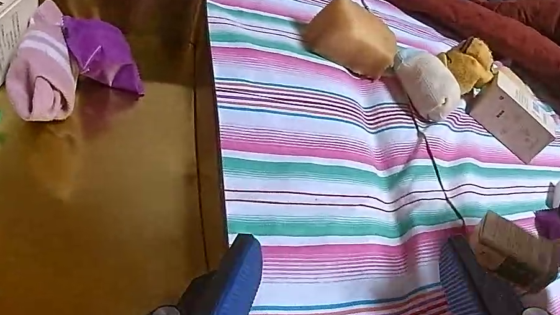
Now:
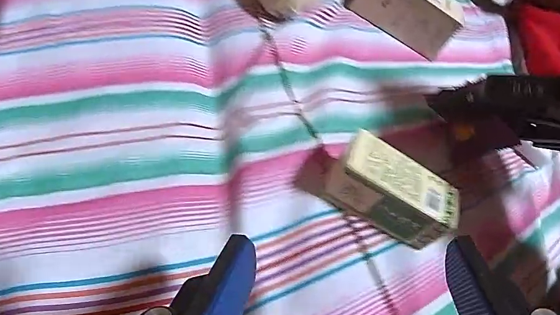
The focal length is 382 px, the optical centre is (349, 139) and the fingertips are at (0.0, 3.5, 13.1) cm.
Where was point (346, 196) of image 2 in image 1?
[481, 259]
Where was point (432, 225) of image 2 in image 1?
[540, 277]
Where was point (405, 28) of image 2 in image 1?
[511, 136]
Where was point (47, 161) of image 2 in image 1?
[264, 209]
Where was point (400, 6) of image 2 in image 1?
[510, 118]
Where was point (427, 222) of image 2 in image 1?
[538, 274]
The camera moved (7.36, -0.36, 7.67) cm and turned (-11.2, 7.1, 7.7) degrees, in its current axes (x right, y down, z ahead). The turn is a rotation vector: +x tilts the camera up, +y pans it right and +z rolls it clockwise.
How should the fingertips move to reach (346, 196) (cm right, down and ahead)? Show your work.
In image 1: (481, 259)
Lens distortion: too large to triangulate
Depth by eye ~ 19.9 cm
Right of the camera = (x - centre x) * depth / focal length = (346 - 349) * 19.9 / 382 = -0.2 cm
Down from the camera = (y - centre y) * depth / focal length = (196 - 139) * 19.9 / 382 = 3.0 cm
From the fingertips = (right, down, depth) - fingertips = (-0.2, 3.0, 19.9) - (0.0, 3.5, 13.1) = (-0.2, -0.5, 6.8) cm
Between the fingers? no
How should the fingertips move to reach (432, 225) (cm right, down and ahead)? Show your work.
In image 1: (540, 277)
Lens distortion: too large to triangulate
Depth by eye ~ 19.7 cm
Right of the camera ~ 4.4 cm
Down from the camera ~ 4.6 cm
From the fingertips = (right, down, depth) - fingertips = (4.4, 4.6, 19.7) - (0.0, 3.5, 13.1) = (4.4, 1.1, 6.6) cm
Between the fingers? no
